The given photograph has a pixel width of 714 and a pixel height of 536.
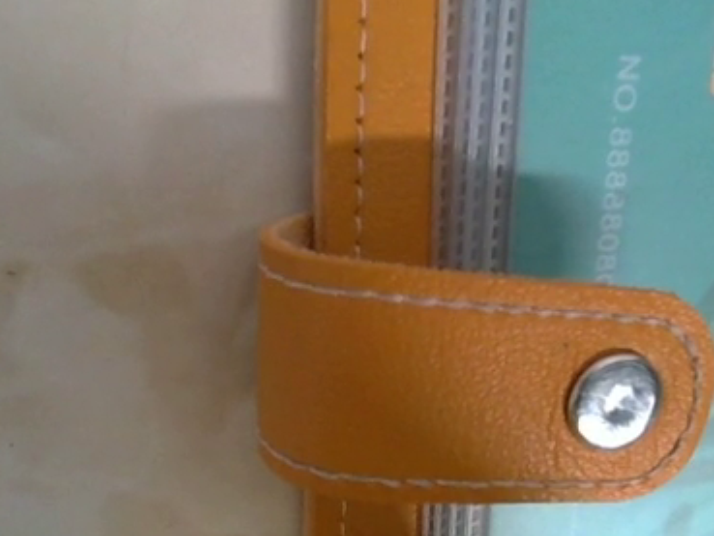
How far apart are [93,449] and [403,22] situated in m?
0.05

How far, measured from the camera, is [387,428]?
2.66 inches

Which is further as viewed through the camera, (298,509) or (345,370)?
(298,509)

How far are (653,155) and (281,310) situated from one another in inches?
1.71

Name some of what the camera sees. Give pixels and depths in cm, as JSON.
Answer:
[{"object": "open card holder", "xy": [380, 95], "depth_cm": 7.3}]

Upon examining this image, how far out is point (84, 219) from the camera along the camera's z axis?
0.235 ft

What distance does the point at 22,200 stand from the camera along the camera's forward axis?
0.07 metres

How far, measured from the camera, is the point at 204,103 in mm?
74

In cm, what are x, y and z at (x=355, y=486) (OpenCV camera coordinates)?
(0.0, 2.0, 6.9)

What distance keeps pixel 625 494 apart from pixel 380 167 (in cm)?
4.0

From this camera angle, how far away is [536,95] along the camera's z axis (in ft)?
0.24

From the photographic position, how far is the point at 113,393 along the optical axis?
76 mm

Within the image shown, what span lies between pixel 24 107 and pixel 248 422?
0.04 metres

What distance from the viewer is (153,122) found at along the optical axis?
72 millimetres

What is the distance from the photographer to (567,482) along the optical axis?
0.07m

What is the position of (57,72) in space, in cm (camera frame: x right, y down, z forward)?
(-2.6, -1.7, 6.9)
